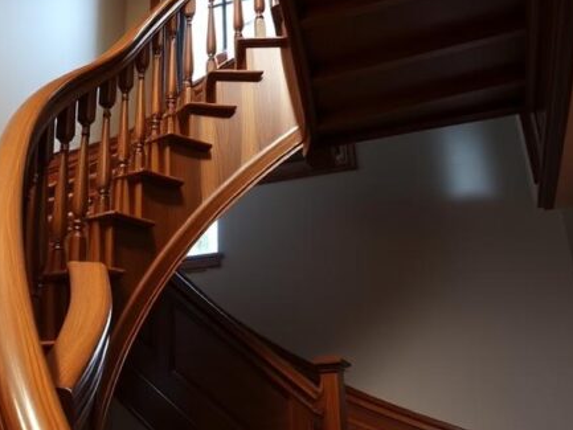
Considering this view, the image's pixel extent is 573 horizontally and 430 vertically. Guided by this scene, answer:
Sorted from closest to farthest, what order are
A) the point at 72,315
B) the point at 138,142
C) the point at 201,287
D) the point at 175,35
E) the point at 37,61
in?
the point at 72,315 < the point at 138,142 < the point at 175,35 < the point at 37,61 < the point at 201,287

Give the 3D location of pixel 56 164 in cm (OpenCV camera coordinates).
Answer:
(-93, -20, 268)

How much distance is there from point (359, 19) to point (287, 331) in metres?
2.67

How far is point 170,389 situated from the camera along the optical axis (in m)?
3.18

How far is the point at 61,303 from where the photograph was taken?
1.70m

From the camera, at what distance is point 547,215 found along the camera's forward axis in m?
4.31

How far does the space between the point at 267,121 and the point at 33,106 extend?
54.9 inches

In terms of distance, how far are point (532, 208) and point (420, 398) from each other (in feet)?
4.28

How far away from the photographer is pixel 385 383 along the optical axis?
433cm

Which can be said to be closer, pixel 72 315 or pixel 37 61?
pixel 72 315

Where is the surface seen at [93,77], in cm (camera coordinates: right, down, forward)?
(-58, -41, 201)

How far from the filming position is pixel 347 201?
4.73 meters

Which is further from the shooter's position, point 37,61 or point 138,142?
point 37,61

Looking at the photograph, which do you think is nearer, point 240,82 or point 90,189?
point 90,189

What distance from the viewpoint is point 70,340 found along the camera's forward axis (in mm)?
1115

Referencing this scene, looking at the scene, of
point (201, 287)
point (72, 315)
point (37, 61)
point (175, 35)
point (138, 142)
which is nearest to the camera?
point (72, 315)

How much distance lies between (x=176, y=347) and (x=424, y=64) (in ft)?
5.58

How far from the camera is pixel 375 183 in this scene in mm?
4705

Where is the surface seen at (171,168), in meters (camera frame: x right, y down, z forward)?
(-0.42, -0.17, 2.48)

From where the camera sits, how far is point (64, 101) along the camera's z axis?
70.3 inches

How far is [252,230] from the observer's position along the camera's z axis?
487 centimetres

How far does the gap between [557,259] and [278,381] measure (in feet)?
6.47

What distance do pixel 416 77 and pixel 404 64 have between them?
0.15 m
